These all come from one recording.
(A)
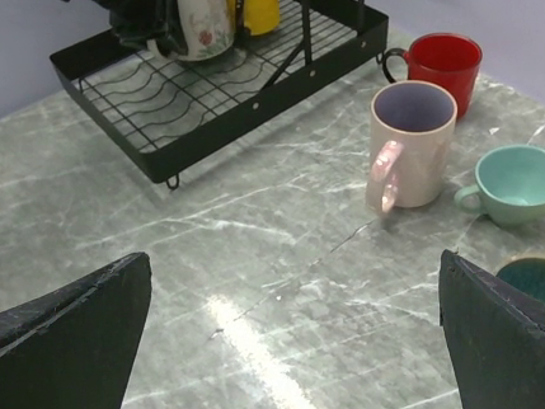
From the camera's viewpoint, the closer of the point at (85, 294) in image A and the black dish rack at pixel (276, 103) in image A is the point at (85, 294) in image A.
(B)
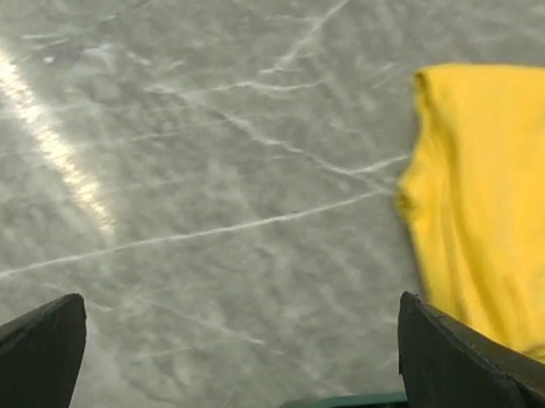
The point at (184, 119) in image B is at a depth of 39.5 cm.
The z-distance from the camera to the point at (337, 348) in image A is 46.3 cm.
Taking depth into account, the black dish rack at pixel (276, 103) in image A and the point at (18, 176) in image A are 35.3 cm apart.
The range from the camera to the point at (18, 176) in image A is 67.9 cm.
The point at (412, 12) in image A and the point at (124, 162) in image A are 49.3 cm apart.
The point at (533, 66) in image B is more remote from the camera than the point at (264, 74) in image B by 8.7 cm.
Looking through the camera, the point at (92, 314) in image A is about 11.3 cm away.
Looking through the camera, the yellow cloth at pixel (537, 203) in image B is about 43.9 cm away.
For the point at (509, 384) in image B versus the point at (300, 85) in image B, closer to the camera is the point at (509, 384) in image B.
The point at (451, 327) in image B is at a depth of 11.4 cm.
